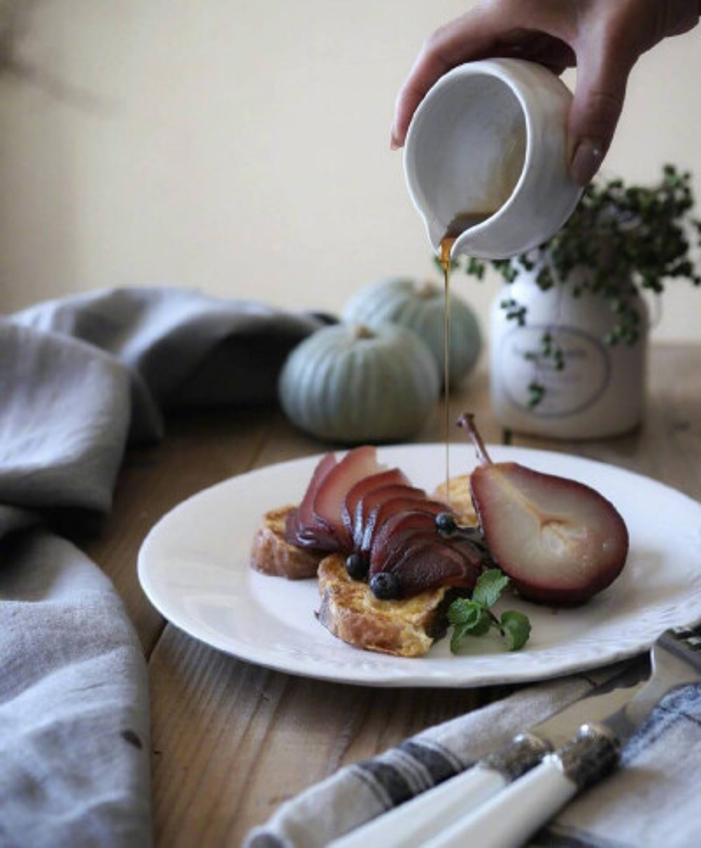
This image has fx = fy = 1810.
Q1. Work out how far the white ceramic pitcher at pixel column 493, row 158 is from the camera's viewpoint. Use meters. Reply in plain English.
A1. Around 0.773 metres.

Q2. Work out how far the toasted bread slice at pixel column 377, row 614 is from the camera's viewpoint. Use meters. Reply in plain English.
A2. Around 0.710 metres.

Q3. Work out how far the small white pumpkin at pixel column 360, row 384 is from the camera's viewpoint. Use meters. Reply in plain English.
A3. Around 0.997 metres.

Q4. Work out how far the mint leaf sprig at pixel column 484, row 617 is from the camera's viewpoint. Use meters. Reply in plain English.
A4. Around 0.706 metres.

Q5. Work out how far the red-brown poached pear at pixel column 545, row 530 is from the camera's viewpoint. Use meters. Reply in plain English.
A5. Around 0.733 metres.

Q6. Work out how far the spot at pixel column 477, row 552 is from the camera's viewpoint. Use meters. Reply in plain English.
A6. Around 0.737 metres.

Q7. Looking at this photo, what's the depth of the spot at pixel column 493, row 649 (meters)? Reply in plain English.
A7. About 0.705 metres from the camera.

